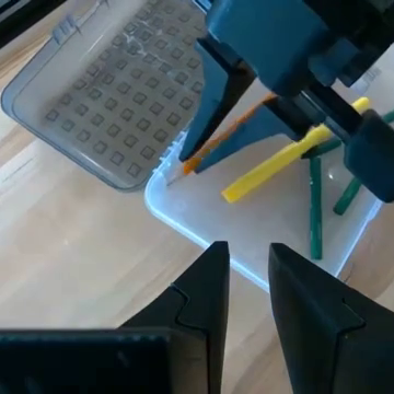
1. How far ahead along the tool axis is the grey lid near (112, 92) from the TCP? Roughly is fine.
8in
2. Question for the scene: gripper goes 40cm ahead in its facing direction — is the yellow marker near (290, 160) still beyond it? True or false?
false
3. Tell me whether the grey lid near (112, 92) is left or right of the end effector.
left
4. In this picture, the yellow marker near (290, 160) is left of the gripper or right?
right
